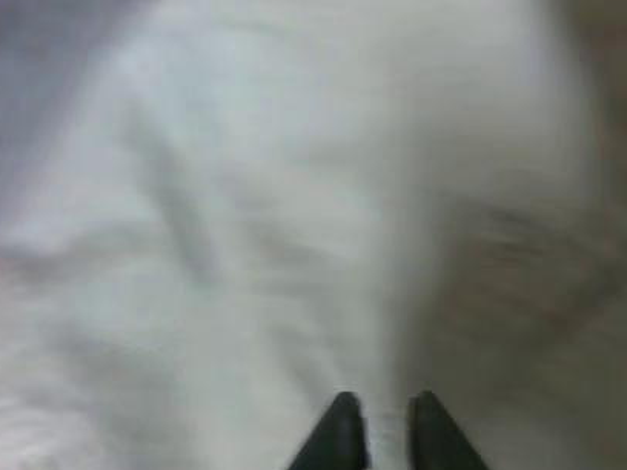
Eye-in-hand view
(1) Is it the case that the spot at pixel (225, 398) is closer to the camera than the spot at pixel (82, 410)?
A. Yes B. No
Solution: A
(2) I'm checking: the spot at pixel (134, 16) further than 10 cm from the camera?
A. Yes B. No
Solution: A
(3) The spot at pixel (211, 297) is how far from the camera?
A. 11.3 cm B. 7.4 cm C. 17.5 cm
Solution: C
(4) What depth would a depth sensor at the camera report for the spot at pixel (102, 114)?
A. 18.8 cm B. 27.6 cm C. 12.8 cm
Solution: A
